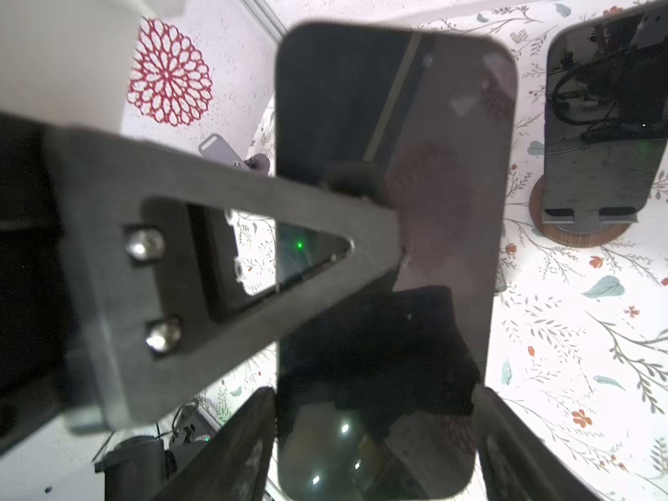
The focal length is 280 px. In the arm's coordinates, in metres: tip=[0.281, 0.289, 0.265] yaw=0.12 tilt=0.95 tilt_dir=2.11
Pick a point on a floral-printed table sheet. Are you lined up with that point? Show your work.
Floral-printed table sheet: at (634, 341)
Where the gripper would land if it went straight down: (372, 403)
Error right in the image ≈ 0.127 m
Error up in the image ≈ 0.026 m
Image right, in the arm's axes = (cos(yaw), sin(yaw)) = (cos(0.12), sin(0.12)) = (0.993, 0.120)
Image up, in the arm's axes = (-sin(yaw), cos(yaw)) = (-0.120, 0.993)
Move = error right · image right + error up · image up = 0.127 · (0.993, 0.120) + 0.026 · (-0.120, 0.993) = (0.123, 0.041) m
Target = tip + move = (0.281, 0.289) + (0.123, 0.041) = (0.404, 0.330) m
Distance to move = √(0.123² + 0.041²) = 0.130 m
Lined up (within 0.02 m)? 0.130 ≥ 0.02, so no
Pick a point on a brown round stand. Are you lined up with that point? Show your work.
Brown round stand: at (582, 241)
Where the gripper would land if it went straight down: (372, 403)
Error right in the image ≈ 0.108 m
Error up in the image ≈ 0.117 m
Image right, in the arm's axes = (cos(yaw), sin(yaw)) = (cos(0.12), sin(0.12)) = (0.993, 0.120)
Image up, in the arm's axes = (-sin(yaw), cos(yaw)) = (-0.120, 0.993)
Move = error right · image right + error up · image up = 0.108 · (0.993, 0.120) + 0.117 · (-0.120, 0.993) = (0.093, 0.129) m
Target = tip + move = (0.281, 0.289) + (0.093, 0.129) = (0.374, 0.418) m
Distance to move = √(0.093² + 0.129²) = 0.159 m
Lined up (within 0.02 m)? 0.159 ≥ 0.02, so no
